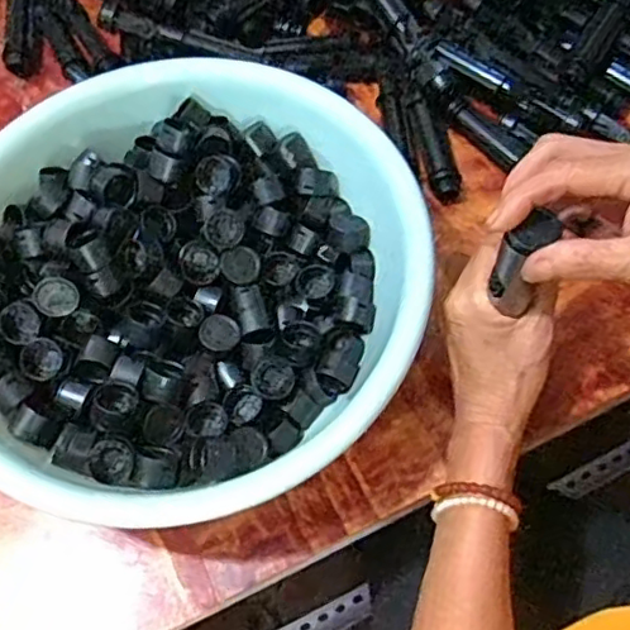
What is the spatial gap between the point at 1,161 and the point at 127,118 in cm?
8.7

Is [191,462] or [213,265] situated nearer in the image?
[191,462]

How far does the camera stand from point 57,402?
1.438ft

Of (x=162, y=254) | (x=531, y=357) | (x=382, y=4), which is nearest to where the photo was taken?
(x=531, y=357)

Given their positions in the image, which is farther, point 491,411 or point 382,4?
point 382,4

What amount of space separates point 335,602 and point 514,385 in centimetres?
63.1

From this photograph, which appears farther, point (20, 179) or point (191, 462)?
point (20, 179)

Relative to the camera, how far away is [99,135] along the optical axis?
509 mm

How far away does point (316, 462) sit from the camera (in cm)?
38.9

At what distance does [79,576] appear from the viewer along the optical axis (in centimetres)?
45.5

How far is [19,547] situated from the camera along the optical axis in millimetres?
462

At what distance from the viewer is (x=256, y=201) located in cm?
48.8

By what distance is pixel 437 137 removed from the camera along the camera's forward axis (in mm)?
550

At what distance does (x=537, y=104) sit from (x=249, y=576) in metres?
0.381

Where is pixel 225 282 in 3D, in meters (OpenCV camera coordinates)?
(-0.058, -0.021, 0.478)

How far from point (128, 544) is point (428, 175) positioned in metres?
0.325

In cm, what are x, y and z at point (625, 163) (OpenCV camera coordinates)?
(14.2, -6.9, 33.3)

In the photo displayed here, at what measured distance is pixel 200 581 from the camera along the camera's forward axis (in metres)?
0.448

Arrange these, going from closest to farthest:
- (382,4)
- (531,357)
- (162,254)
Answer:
(531,357) → (162,254) → (382,4)

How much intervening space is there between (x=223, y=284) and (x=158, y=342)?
0.056 meters

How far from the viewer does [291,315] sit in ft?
1.609

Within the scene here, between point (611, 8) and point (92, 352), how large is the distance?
0.464 meters

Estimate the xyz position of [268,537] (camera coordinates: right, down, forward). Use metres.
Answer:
(-0.028, 0.137, 0.458)
